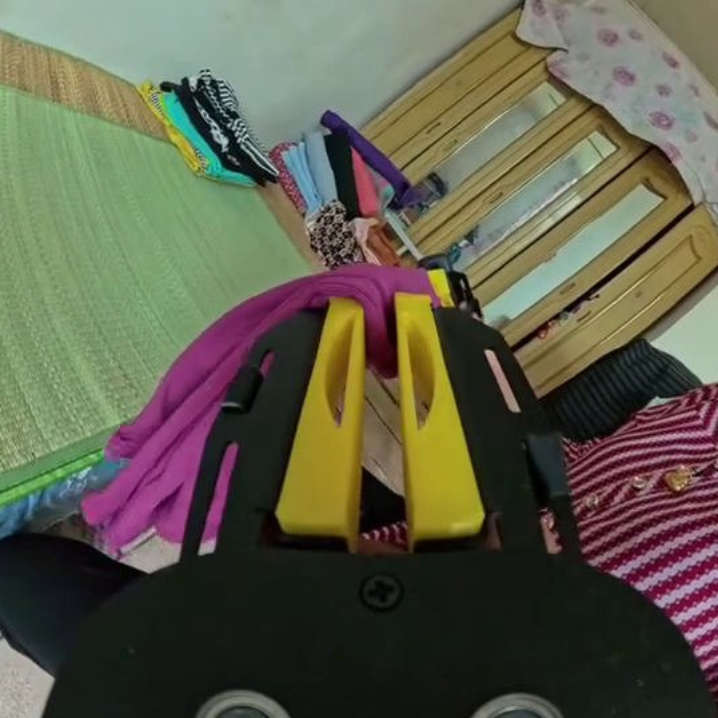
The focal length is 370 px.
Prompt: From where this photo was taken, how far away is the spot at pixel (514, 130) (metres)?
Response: About 2.081 metres from the camera.

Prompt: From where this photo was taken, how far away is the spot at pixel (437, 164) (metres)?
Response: About 2.261 metres from the camera.

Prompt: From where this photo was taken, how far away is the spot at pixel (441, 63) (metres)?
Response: About 2.099 metres from the camera.

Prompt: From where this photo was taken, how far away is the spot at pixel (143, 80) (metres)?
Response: About 1.115 metres from the camera.

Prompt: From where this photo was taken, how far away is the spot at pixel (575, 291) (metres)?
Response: About 2.116 metres from the camera.

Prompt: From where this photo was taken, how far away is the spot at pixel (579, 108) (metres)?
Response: About 1.842 metres from the camera.

